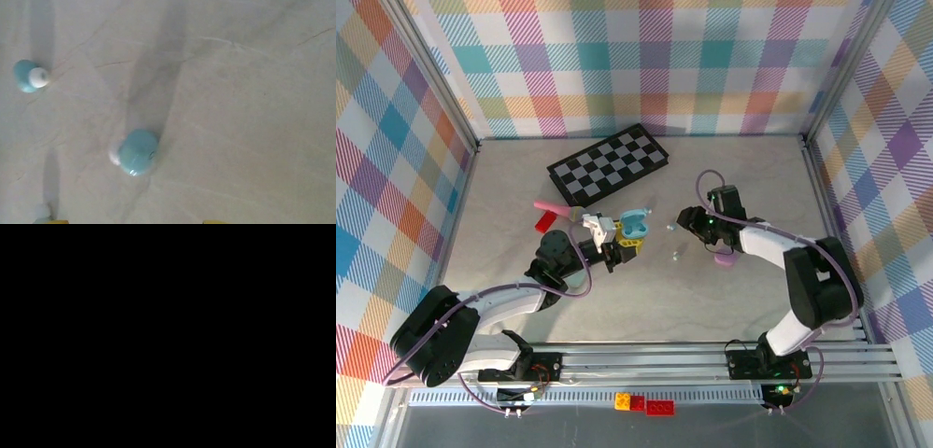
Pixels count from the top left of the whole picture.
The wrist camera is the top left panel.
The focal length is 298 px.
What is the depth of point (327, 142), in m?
0.091
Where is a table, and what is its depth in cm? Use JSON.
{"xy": [285, 55], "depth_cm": 9.5}
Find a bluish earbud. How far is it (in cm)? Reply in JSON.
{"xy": [135, 152], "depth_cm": 12.9}
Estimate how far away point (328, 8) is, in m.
0.086
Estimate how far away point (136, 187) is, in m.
0.150
